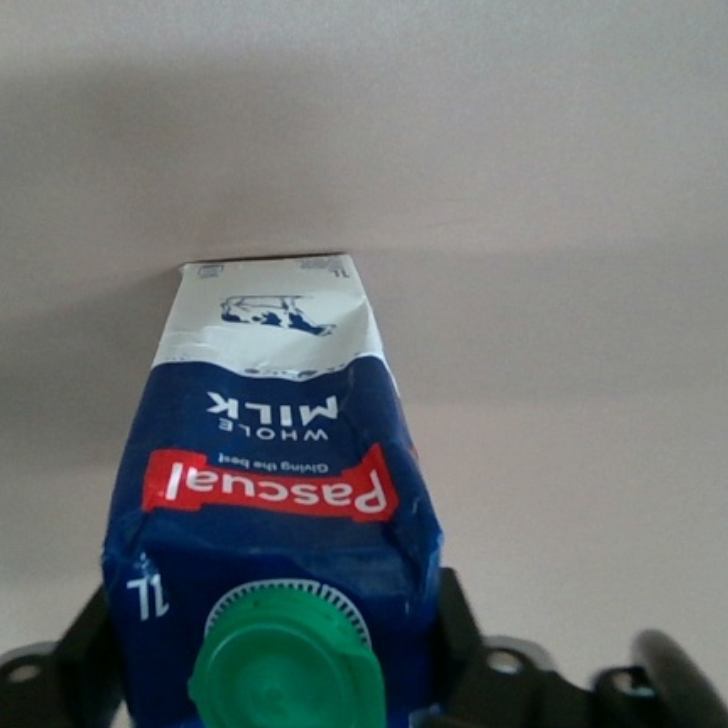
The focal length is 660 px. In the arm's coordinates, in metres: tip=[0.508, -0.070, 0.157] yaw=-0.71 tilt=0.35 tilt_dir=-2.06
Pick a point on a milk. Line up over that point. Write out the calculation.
Milk: at (272, 472)
Where the gripper would land: (271, 339)
Gap right in the image ≈ -0.001 m
Gap up in the image ≈ 0.036 m (as if seen from straight overhead; perspective puts the point's pixel below the landing spot)
Image right, in the arm's axes = (cos(yaw), sin(yaw)) = (cos(-0.71), sin(-0.71)) = (0.758, -0.652)
Image up, in the arm's axes = (-sin(yaw), cos(yaw)) = (0.652, 0.758)
Move = gap right × image right + gap up × image up = -0.001 × (0.758, -0.652) + 0.036 × (0.652, 0.758) = (0.023, 0.028) m
Target = tip + move = (0.508, -0.070) + (0.023, 0.028) = (0.531, -0.042) m
Length of the move = √(0.023² + 0.028²) = 0.036 m
Lined up to begin with (within 0.02 m)? 0.036 ≥ 0.02, so no
